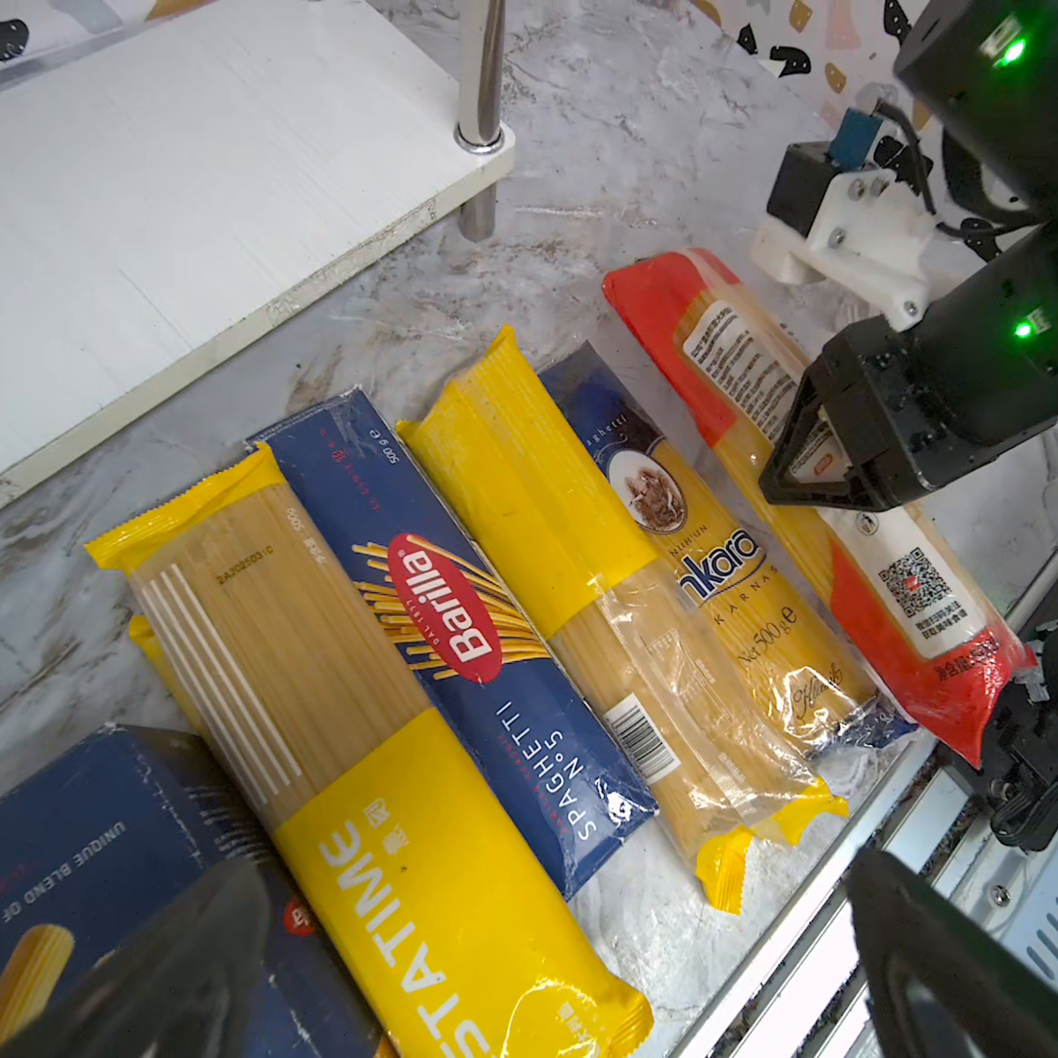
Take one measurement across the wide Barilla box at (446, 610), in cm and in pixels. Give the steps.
True span: about 26.2 cm
Edge pixels: (308, 409), (613, 852)
Apparent span = sqrt((613 - 308)^2 + (852 - 409)^2) = 538 px
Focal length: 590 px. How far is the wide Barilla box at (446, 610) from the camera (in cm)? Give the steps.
Depth = focal length * true span / apparent span = 590 * 26.2 / 538 = 28.7 cm
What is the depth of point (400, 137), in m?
0.359
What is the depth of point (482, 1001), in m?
0.229
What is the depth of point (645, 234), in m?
0.449
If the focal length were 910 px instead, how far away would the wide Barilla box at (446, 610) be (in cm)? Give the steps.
Depth = focal length * true span / apparent span = 910 * 26.2 / 538 = 44.3 cm
